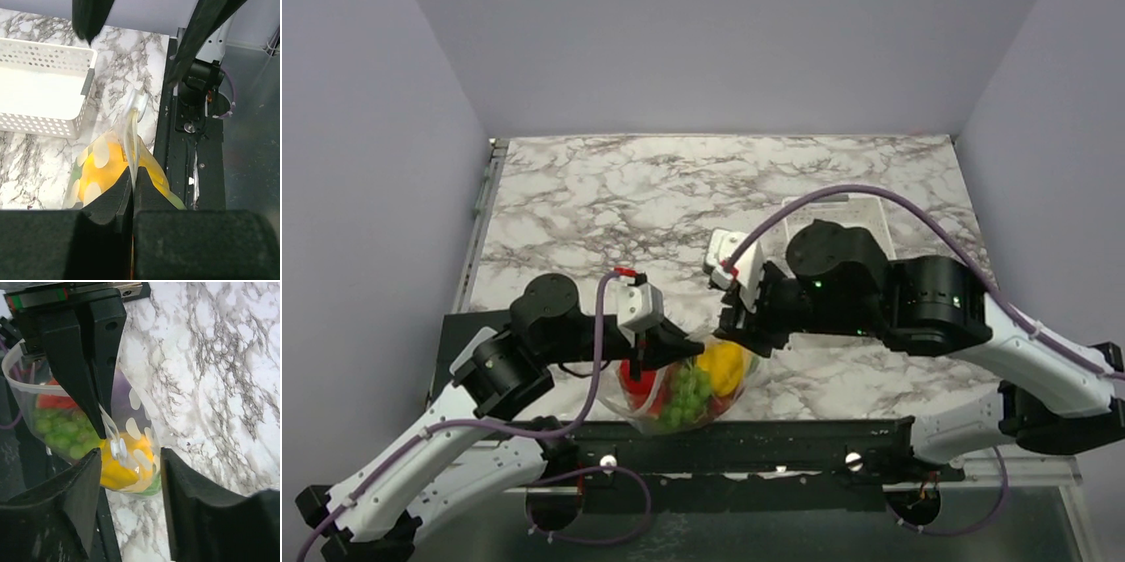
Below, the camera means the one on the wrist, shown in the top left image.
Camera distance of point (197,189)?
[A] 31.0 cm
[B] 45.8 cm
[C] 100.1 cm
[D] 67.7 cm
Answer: B
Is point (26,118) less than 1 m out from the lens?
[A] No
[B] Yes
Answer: B
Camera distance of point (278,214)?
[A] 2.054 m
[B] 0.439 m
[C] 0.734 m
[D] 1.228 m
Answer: B
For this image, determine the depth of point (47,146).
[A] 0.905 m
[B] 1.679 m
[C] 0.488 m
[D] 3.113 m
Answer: C
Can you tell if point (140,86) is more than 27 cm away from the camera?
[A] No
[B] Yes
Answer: B
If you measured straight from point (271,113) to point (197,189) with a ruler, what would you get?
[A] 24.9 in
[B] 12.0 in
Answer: B
